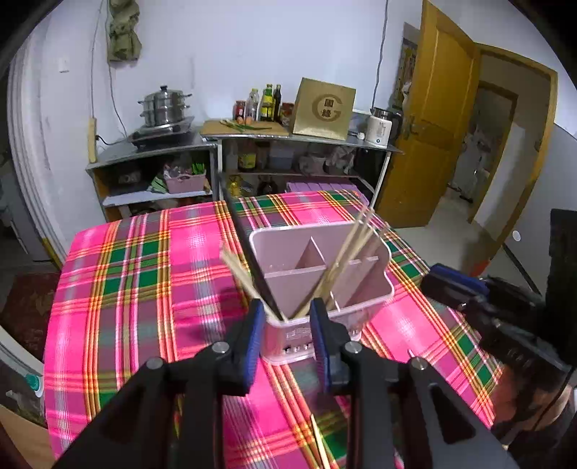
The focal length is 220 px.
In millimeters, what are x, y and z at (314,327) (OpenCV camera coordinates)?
(14, 40, 105)

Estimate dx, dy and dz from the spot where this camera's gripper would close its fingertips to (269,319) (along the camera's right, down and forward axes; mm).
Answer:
(-13, 27, 56)

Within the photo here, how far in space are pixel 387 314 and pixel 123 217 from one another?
5.006ft

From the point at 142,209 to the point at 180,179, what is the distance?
1.414ft

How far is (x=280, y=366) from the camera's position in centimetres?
25.3

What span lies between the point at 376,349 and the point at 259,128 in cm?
109.7

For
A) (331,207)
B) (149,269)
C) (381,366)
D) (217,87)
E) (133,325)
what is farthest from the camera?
(217,87)

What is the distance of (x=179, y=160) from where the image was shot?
996 mm

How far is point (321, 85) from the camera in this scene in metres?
0.85

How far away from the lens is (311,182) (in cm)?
151.6

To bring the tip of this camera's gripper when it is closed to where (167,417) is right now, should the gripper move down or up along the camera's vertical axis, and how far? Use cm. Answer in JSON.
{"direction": "down", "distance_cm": 2.3}

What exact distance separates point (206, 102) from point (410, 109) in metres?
1.31

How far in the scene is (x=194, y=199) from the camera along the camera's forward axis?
1.27 metres

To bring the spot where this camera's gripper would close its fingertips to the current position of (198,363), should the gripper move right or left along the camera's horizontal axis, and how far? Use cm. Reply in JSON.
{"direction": "left", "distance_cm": 3.1}

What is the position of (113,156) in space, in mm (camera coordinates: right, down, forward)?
(-891, -474, 813)

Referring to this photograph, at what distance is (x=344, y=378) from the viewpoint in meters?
0.07

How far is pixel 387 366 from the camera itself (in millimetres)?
71

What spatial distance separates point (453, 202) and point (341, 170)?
249.0cm

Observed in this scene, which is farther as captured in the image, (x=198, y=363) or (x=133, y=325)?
(x=133, y=325)

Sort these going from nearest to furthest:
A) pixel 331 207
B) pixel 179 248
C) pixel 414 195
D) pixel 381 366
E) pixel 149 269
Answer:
1. pixel 381 366
2. pixel 149 269
3. pixel 179 248
4. pixel 331 207
5. pixel 414 195

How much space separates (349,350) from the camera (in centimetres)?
7.6

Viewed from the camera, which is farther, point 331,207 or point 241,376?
point 331,207

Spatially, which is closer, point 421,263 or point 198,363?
point 198,363

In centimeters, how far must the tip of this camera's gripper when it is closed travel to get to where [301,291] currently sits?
10.5

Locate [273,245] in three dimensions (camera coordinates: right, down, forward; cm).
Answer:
(-1.3, -0.2, 24.5)

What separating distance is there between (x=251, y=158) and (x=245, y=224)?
103.9cm

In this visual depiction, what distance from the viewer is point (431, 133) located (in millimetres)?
1200
